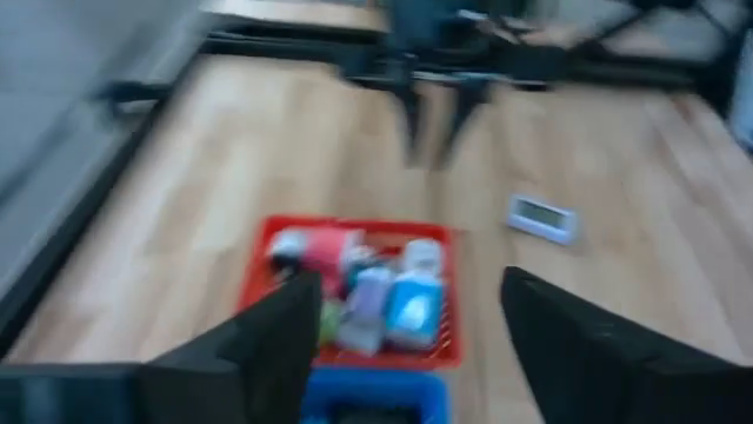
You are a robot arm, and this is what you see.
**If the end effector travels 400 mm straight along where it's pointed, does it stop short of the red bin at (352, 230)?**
no

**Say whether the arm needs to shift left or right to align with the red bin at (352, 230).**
The red bin at (352, 230)? left.

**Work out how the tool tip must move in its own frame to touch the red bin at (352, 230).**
Go 33 mm to the left, 60 mm down and 185 mm forward.

